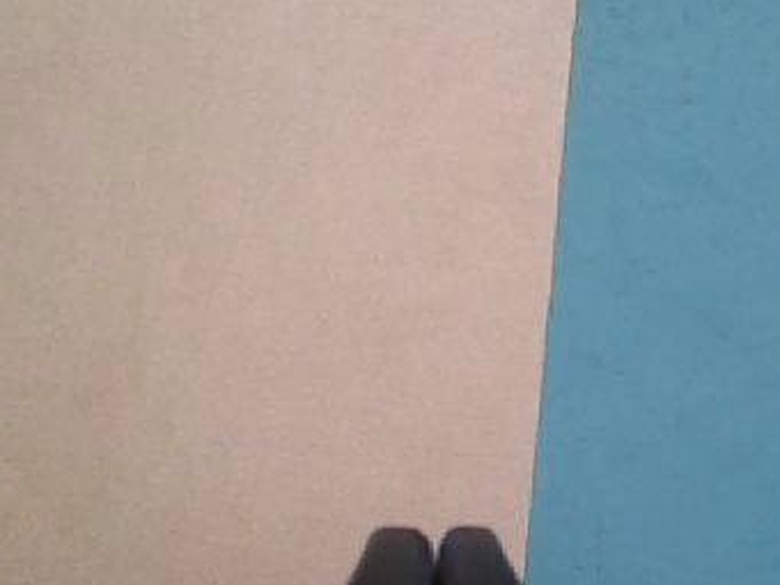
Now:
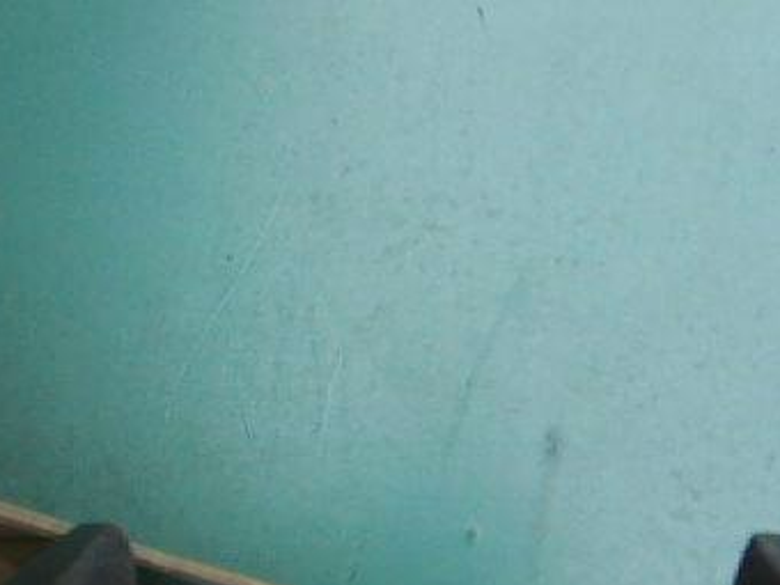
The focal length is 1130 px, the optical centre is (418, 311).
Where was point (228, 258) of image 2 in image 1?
out of view
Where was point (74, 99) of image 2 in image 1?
out of view
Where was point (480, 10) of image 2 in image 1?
out of view
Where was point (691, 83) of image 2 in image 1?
out of view
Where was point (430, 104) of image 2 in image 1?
out of view
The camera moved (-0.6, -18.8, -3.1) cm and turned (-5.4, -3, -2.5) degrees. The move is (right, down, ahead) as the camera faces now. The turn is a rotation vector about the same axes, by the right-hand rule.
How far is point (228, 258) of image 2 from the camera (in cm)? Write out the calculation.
Same point in image 1: out of view, so can't triangulate
Depth by eye ~ 36.4 cm
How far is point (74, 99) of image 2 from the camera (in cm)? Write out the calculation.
Same point in image 1: out of view, so can't triangulate
Depth by eye ~ 37.3 cm
